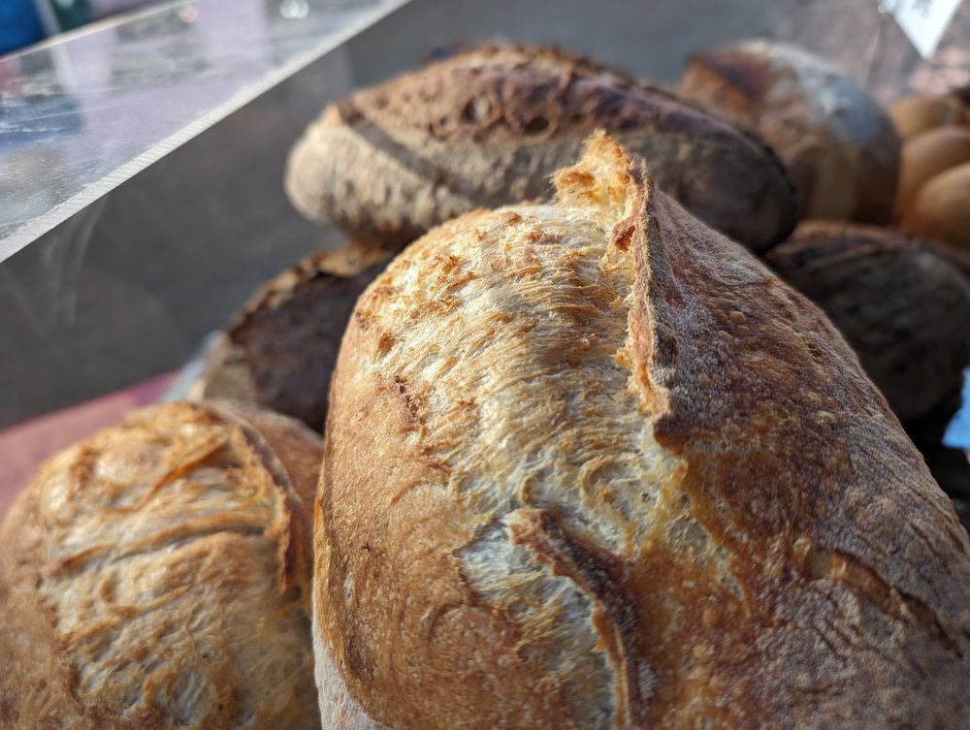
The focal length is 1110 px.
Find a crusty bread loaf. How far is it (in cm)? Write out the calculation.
Location: (519, 147)
Opposite edges: (298, 143), (779, 163)
Span in pixels = √((779 - 298)² + (163 - 143)²) = 481 px
Physical span ≈ 26.0 cm
Depth = focal length · physical span / span in pixels = 1110 · 26.0 / 481 = 60.0 cm
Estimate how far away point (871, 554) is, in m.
0.377
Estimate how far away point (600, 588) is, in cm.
38.0
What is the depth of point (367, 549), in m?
0.418
